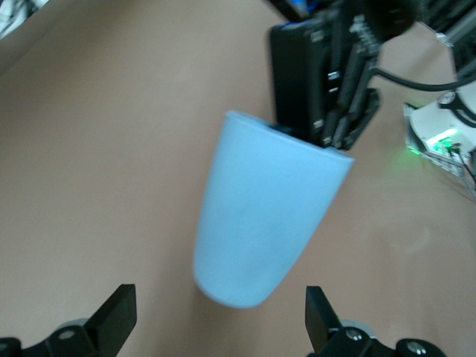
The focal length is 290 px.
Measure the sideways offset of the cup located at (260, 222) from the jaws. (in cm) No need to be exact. 3 to the right
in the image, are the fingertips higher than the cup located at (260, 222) no
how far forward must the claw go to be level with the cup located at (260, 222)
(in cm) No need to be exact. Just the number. 7
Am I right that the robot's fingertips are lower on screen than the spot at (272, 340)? no
